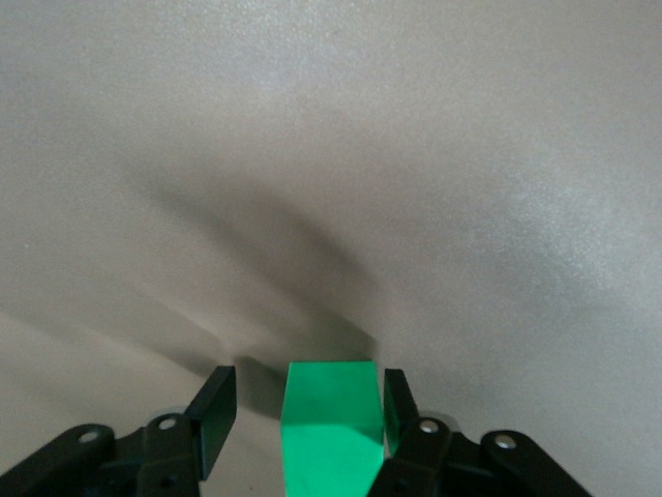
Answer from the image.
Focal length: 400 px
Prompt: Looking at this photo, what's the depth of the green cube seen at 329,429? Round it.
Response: approx. 0.12 m

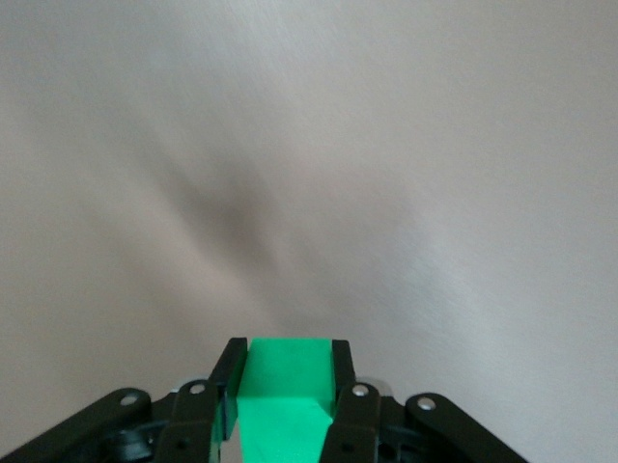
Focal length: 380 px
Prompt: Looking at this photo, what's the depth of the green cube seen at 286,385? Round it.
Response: approx. 0.13 m

